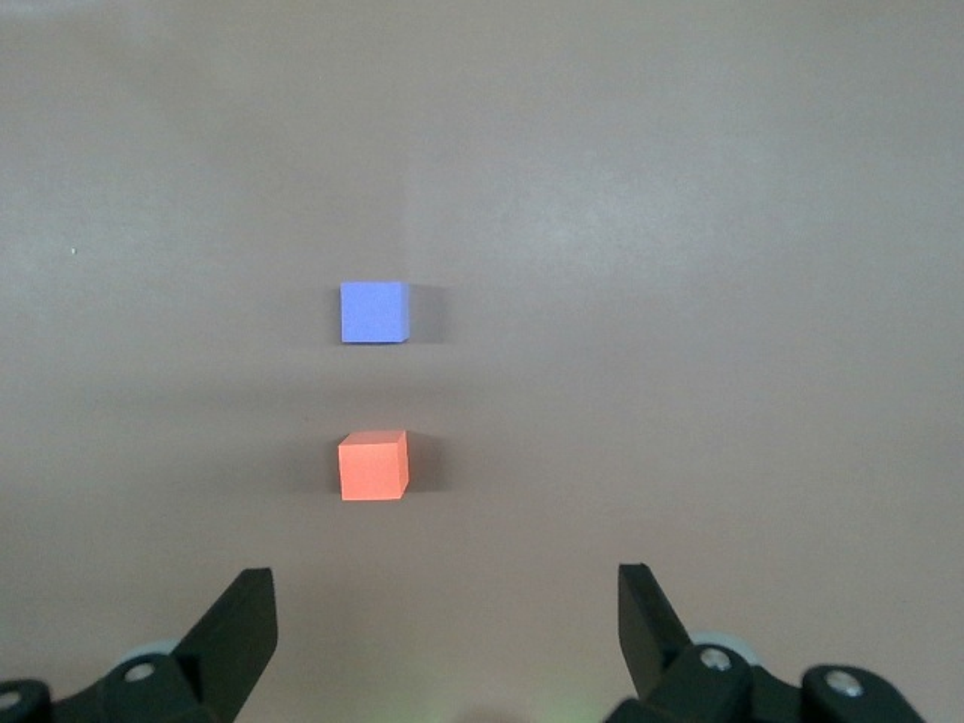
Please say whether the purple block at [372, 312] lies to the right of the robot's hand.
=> no
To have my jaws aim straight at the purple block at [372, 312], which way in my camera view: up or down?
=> up
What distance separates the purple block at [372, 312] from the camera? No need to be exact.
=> 58 centimetres
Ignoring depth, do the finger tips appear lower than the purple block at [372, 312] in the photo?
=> yes
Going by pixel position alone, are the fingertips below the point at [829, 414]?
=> yes
